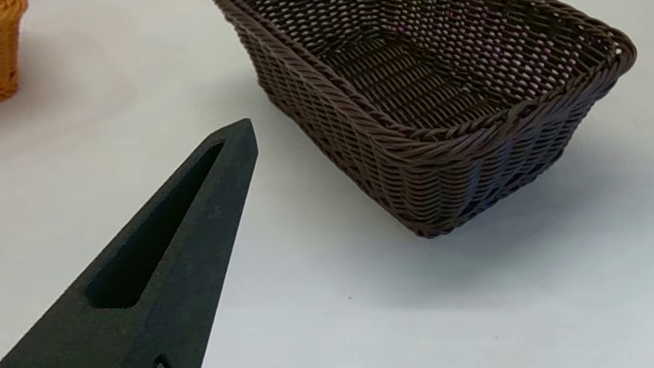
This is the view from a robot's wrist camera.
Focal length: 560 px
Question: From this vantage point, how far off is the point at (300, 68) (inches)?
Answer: 14.1

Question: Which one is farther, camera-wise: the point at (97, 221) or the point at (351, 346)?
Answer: point at (97, 221)

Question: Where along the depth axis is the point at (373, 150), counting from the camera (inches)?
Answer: 13.2

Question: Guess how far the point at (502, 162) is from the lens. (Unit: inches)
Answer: 12.8

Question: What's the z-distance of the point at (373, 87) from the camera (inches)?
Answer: 19.1

